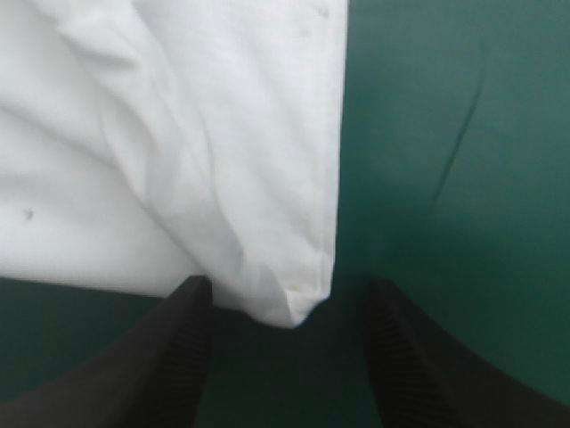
1. Along the viewing direction, how far away is the spot at (274,272)?
(a) 6.7 cm (b) 12.5 cm
b
2. Is the spot at (501,111) further back in the scene than the spot at (112,387)?
(a) No (b) Yes
b
3. Distance of the spot at (18,135) from the lens?
(a) 23.8 cm (b) 12.1 cm
b
4. I'm checking: the spot at (180,41) further than 20 cm from the camera?
(a) No (b) Yes
a
5. Tell me how far into the scene the spot at (529,41) sits, measured from the camera.
(a) 21.6 cm (b) 2.7 cm (c) 5.5 cm (d) 10.9 cm
d
6. What's the z-distance of the spot at (174,237) from the camera?
(a) 55.0 cm (b) 12.0 cm (c) 33.1 cm (d) 19.9 cm
b
